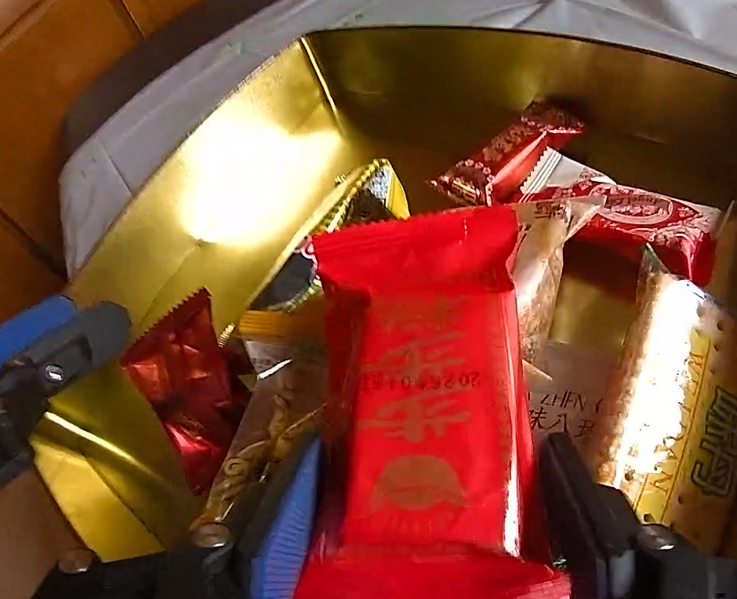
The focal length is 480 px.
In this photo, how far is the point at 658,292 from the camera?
12.3 centimetres

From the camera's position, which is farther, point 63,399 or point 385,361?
point 63,399

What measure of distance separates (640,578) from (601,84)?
211 millimetres

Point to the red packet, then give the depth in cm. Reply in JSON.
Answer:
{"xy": [435, 388], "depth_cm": 10.1}

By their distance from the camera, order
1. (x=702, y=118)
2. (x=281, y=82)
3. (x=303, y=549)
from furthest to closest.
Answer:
(x=281, y=82)
(x=702, y=118)
(x=303, y=549)

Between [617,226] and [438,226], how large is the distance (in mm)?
71

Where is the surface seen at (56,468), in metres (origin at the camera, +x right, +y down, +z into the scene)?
(-0.136, 0.069, 0.166)

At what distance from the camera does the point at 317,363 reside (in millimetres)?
152

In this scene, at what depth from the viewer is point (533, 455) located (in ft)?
0.315

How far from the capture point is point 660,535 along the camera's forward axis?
6.4cm

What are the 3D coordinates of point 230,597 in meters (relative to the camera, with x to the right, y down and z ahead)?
(-0.024, 0.047, 0.065)

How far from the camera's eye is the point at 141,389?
7.25 inches

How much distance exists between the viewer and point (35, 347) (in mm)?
126

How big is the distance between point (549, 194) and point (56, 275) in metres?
0.898

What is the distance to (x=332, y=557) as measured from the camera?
0.278 ft

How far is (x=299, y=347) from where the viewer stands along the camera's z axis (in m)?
0.156

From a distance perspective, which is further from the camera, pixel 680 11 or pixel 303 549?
pixel 680 11

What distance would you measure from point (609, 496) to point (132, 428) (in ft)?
0.686
